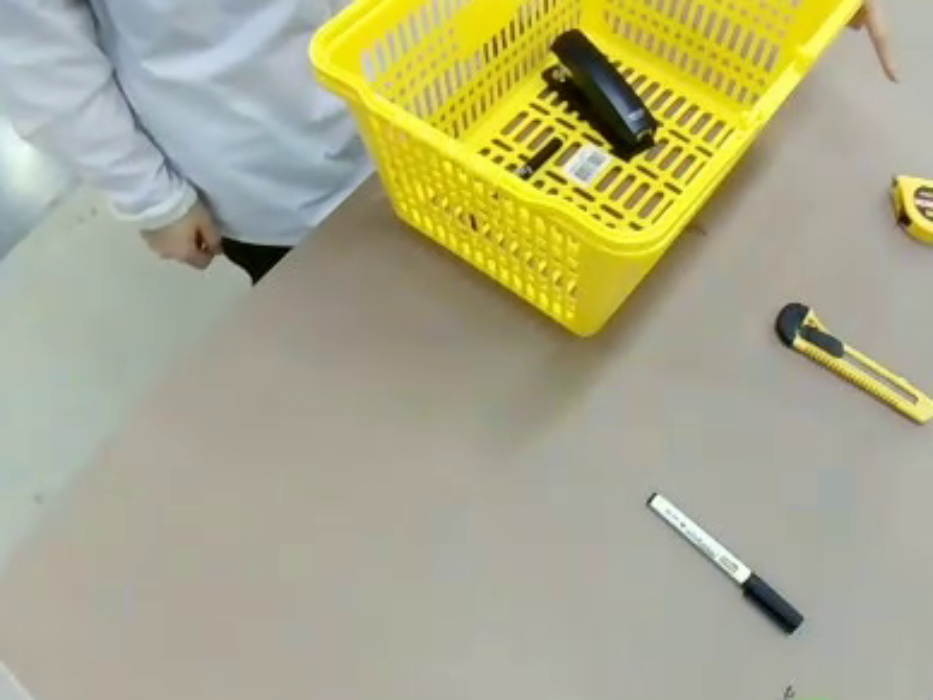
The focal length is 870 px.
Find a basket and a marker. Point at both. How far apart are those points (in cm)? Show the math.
Basket: pixel (715, 8), depth: about 63.0 cm
Marker: pixel (729, 564), depth: about 58.0 cm
Difference in the image plane: about 44.9 cm
Depth difference = 63.0 - 58.0 = 5.0 cm
Distance = sqrt(difference in the image plane^2 + depth difference^2) = sqrt(44.9^2 + 5.0^2) = 45.2 cm
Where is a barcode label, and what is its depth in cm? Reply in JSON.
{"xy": [585, 164], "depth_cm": 68.3}
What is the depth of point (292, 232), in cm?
88.0
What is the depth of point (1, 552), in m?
1.481
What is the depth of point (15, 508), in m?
1.509
